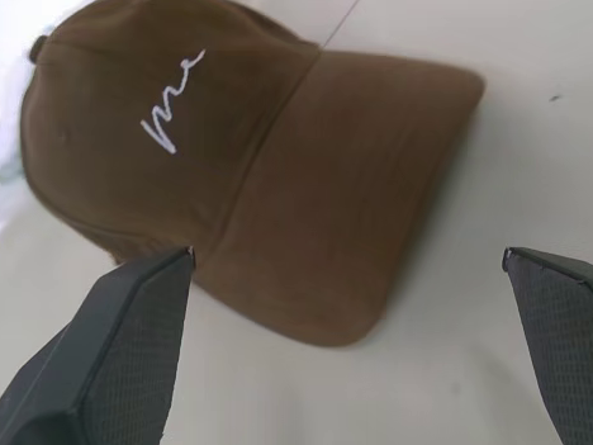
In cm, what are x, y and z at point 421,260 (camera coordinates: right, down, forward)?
(4.8, 1.5, 19.3)

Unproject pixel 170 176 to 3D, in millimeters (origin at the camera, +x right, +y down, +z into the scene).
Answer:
(-51, -19, 204)

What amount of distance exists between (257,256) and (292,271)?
0.054 feet

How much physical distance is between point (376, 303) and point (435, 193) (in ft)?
0.172

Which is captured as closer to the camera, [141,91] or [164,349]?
[164,349]

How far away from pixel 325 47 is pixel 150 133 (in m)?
0.148

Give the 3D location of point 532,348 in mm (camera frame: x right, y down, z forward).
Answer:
(45, 24, 94)

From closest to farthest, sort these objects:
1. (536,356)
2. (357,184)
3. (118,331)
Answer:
(118,331) → (536,356) → (357,184)

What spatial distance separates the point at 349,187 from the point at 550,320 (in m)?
0.107

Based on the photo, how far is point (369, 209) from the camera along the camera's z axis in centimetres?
18.2

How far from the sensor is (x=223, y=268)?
216 millimetres

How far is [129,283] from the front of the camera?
7.6cm

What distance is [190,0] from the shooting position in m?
0.218

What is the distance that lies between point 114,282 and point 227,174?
0.419 ft

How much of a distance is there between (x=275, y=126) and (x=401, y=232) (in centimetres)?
6.7

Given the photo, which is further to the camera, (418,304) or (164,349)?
(418,304)

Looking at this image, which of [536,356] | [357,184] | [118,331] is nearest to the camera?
[118,331]

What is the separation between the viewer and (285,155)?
0.651ft

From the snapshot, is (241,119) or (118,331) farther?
(241,119)

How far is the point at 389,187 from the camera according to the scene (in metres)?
0.180

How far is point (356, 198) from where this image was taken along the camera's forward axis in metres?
0.184

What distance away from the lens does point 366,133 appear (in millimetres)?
190

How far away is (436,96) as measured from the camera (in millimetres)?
189
